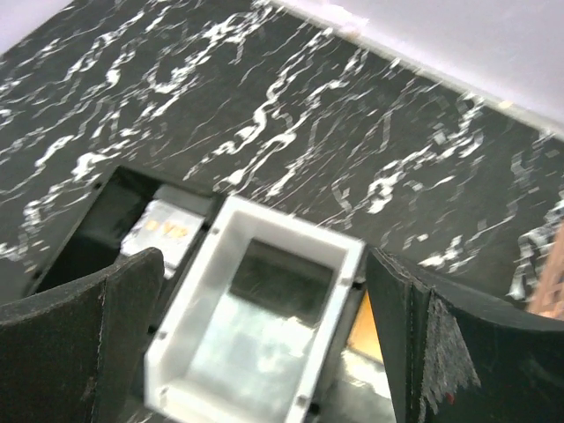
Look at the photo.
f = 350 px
Point 141,50 lies at roughly 49cm from the camera.
Point 22,302 lies at roughly 8cm from the camera.
Between point 199,218 and point 525,349, the one closer to the camera is point 525,349.
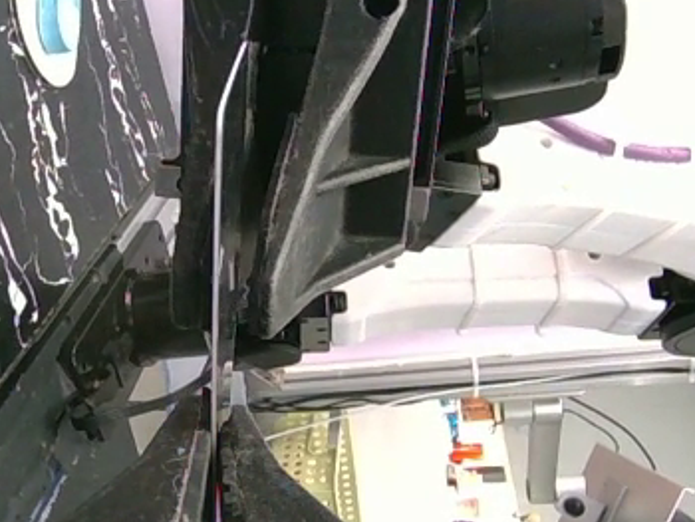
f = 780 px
Point 48,362 lies at roughly 41cm from the camera.
Point 239,16 lies at roughly 18cm from the camera.
Between point 294,521 and point 32,195, the one closer to the camera is point 294,521.
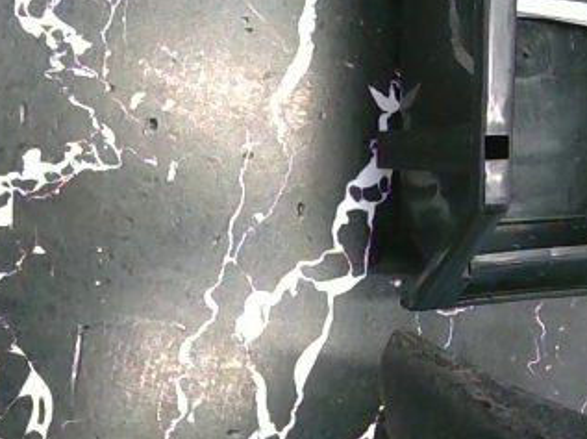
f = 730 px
Point 104,180 lies at roughly 26cm from the camera.
Point 186,321 lies at roughly 27cm from the camera.
Between point 534,410 and point 515,326, the one closer to the camera is point 534,410.
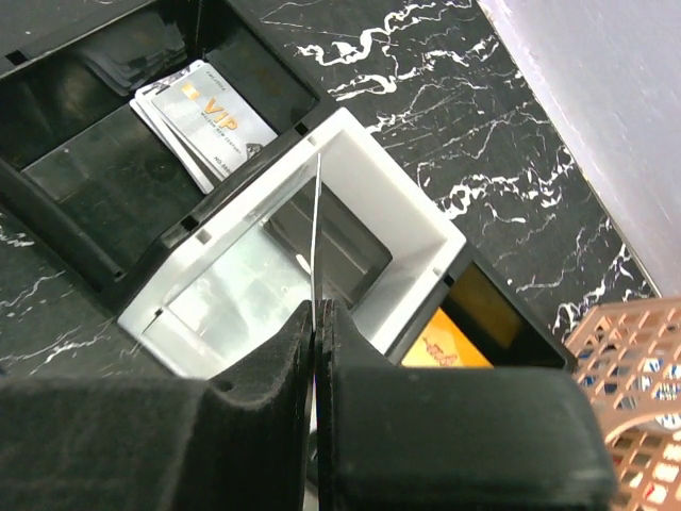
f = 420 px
Point 292,463 lies at roughly 6cm from the camera.
Point 203,458 lies at roughly 3cm from the camera.
Between point 385,34 and point 165,49, the one closer to the camera is point 165,49.
